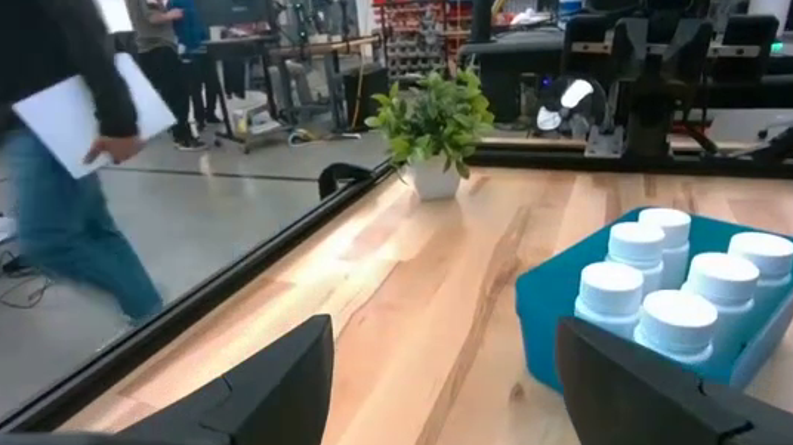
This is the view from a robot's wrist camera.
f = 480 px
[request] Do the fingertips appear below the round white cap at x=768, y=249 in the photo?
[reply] yes
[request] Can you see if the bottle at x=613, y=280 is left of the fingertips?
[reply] no
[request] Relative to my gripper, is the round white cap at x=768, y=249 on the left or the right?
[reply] right
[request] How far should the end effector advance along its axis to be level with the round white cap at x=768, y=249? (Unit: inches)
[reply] 6.9 inches
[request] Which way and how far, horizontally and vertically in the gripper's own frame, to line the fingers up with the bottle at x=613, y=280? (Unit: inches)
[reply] 4.1 inches to the right; 1.8 inches down
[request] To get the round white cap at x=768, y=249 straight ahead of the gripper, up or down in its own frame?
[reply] down
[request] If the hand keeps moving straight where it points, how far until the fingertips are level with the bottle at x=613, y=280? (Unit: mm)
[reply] 142 millimeters
